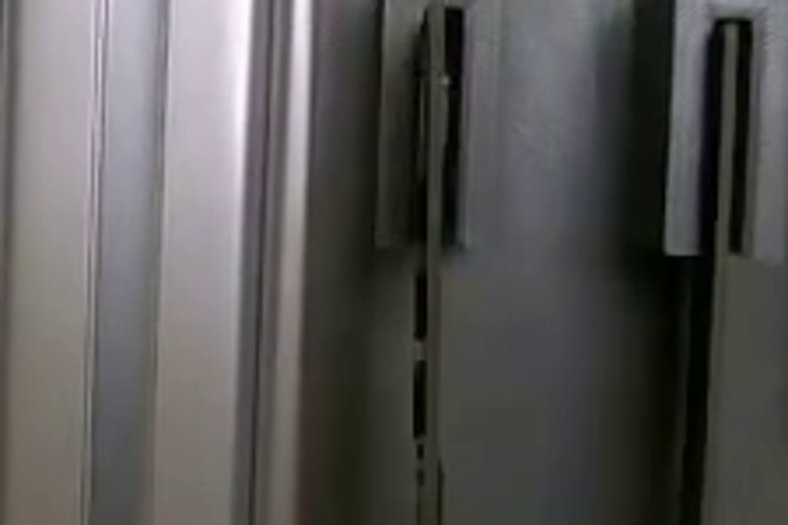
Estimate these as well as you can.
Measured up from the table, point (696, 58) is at 3.0 centimetres.
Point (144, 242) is 0.0 centimetres above the table.
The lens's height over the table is 20.3 centimetres.
